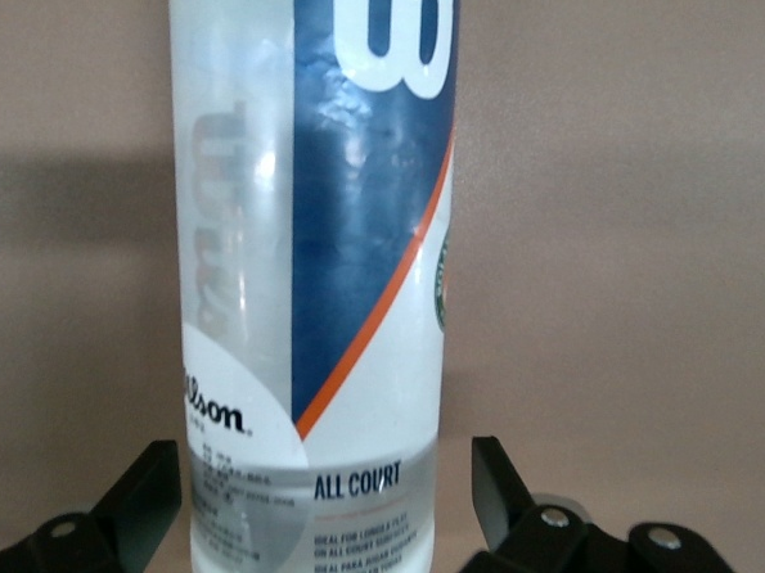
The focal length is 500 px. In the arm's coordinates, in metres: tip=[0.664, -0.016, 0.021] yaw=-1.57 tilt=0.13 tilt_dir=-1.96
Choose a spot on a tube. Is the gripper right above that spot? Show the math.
Tube: at (327, 470)
Where the gripper would land: (326, 447)
Error right in the picture ≈ -0.002 m
Error up in the picture ≈ 0.020 m (measured in the arm's xy plane; from this camera angle, the point appears below the landing spot)
Picture right, in the arm's axes = (cos(yaw), sin(yaw)) = (cos(-1.57), sin(-1.57)) = (0.001, -1.000)
Picture up, in the arm's axes = (-sin(yaw), cos(yaw)) = (1.000, 0.001)
Move = error right × picture right + error up × picture up = -0.002 × (0.001, -1.000) + 0.020 × (1.000, 0.001) = (0.020, 0.002) m
New position = tip + move = (0.664, -0.016) + (0.020, 0.002) = (0.684, -0.014) m
Distance to move = √(0.020² + 0.002²) = 0.02010 m
Lined up (within 0.02 m)? 0.02010 ≥ 0.02, so no
